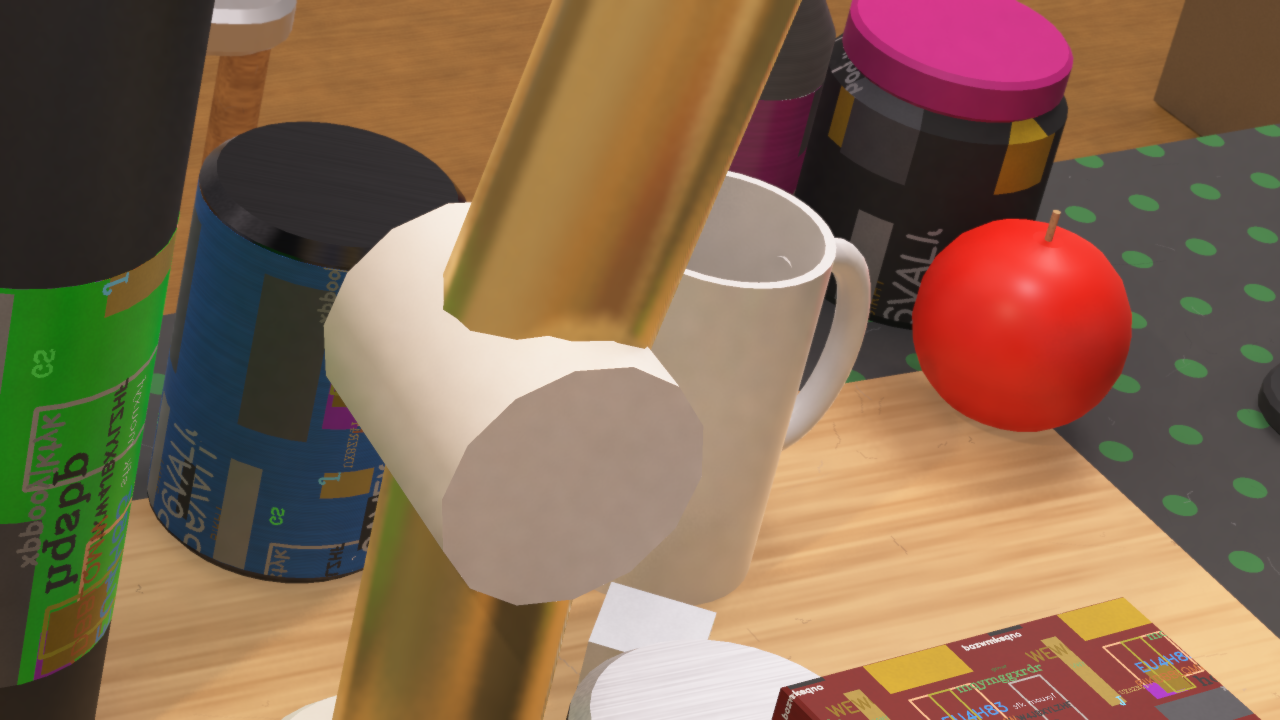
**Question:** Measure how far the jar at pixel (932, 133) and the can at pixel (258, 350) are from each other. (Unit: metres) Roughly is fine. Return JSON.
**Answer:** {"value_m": 0.3}

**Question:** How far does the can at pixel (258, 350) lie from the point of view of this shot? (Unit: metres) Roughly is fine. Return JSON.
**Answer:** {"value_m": 1.0}

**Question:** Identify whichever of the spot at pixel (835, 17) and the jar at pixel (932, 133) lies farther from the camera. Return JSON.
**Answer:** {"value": "spot at pixel (835, 17)"}

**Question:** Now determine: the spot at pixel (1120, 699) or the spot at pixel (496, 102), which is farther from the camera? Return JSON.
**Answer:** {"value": "spot at pixel (496, 102)"}

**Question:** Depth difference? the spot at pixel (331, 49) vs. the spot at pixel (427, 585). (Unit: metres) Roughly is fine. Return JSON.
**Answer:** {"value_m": 2.2}

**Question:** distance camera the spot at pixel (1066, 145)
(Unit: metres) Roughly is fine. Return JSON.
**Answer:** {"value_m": 3.2}

